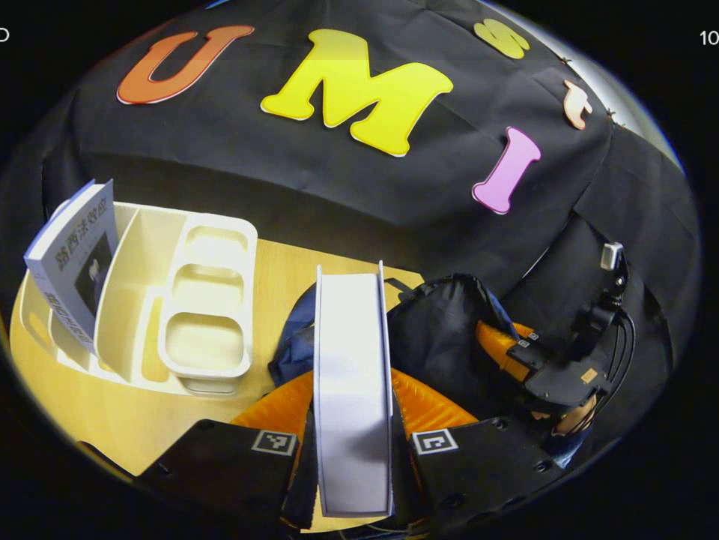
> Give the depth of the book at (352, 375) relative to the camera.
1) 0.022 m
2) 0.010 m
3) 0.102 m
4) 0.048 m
3
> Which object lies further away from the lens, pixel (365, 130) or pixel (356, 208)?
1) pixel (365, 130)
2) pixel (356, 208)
2
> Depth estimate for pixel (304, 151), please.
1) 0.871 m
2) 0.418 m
2
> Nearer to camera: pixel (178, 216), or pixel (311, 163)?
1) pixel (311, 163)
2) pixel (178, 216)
2
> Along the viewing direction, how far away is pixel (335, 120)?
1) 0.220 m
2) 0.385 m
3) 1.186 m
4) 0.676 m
2
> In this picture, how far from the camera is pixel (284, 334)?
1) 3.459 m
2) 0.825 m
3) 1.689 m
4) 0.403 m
4
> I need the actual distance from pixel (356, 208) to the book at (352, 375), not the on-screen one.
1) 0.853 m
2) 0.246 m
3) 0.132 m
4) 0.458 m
4
